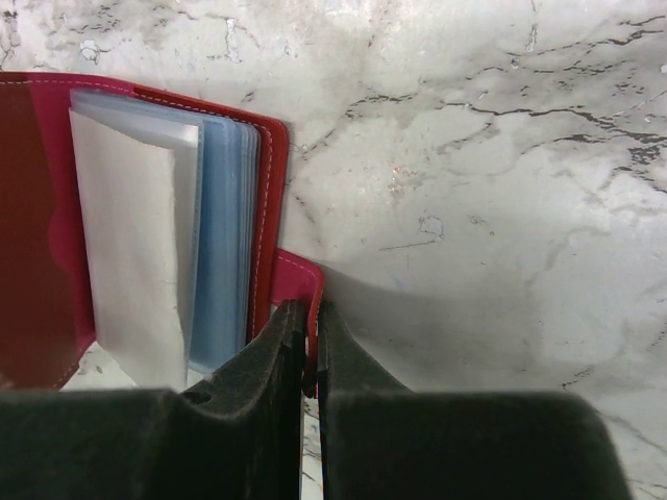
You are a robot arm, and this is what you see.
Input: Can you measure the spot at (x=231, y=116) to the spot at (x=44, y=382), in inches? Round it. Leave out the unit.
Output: 5
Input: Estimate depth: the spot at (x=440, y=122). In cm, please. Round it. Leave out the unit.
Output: 12
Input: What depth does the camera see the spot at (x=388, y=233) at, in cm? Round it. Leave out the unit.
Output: 13
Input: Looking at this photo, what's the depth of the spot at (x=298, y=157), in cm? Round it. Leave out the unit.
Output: 14
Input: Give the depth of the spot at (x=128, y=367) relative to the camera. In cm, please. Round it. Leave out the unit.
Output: 17
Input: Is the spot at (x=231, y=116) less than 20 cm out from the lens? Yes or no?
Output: yes
